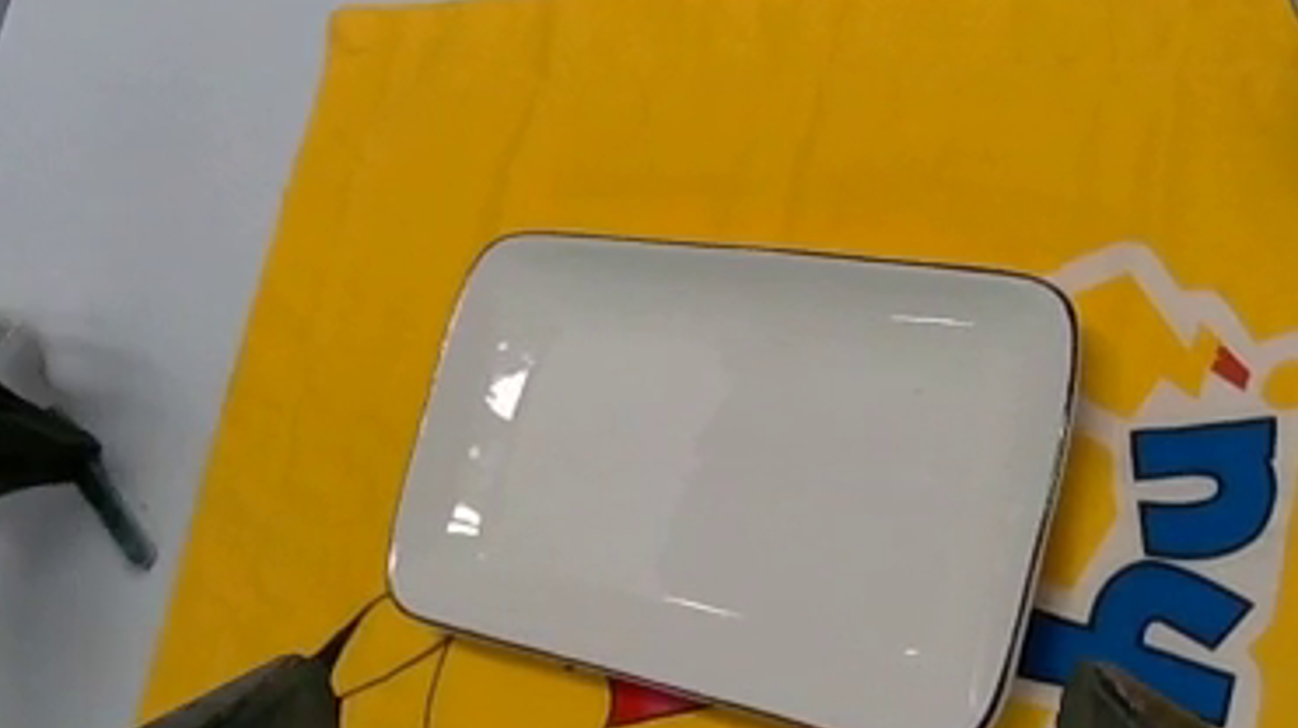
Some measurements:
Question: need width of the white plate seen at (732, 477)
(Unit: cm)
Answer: 15.5 cm, roughly.

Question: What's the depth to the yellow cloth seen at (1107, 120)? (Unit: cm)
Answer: Approximately 45.8 cm.

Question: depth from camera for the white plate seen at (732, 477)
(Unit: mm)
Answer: It's 474 mm away.

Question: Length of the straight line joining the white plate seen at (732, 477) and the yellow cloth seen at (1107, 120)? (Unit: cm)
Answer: Around 17.4 cm.

